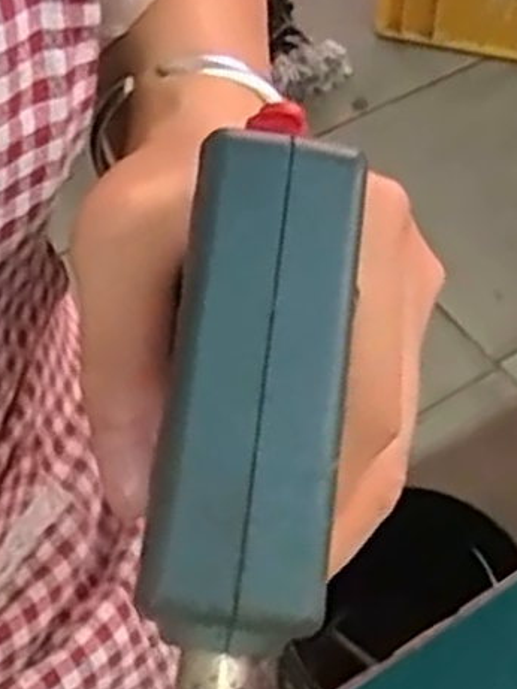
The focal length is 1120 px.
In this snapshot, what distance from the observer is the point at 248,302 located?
0.172 metres

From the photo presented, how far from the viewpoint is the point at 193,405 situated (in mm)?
169

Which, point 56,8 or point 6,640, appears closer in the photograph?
point 56,8

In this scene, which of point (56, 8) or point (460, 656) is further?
point (460, 656)

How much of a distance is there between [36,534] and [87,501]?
0.023 metres

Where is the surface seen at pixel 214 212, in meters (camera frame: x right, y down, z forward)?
(-0.007, -0.021, 0.176)

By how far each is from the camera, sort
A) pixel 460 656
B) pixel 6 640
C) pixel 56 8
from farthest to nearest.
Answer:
pixel 6 640 → pixel 460 656 → pixel 56 8

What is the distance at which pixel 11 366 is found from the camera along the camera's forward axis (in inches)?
13.63

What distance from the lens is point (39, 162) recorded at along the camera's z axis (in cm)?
25.0

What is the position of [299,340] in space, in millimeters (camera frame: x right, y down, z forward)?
(6, -1, 172)

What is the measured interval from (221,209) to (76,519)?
23.9 centimetres

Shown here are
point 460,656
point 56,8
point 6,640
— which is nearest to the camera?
point 56,8

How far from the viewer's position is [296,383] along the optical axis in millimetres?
170

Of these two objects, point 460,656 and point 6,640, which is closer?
point 460,656

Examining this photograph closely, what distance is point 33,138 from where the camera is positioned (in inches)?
9.64

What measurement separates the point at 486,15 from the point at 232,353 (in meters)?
1.318

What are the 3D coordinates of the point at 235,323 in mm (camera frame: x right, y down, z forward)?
(-4, -3, 171)

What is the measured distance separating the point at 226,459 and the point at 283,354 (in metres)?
0.018

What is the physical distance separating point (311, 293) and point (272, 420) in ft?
0.069

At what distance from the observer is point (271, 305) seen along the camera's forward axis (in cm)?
17.2

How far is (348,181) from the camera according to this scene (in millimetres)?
180

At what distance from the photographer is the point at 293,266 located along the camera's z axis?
0.174 m
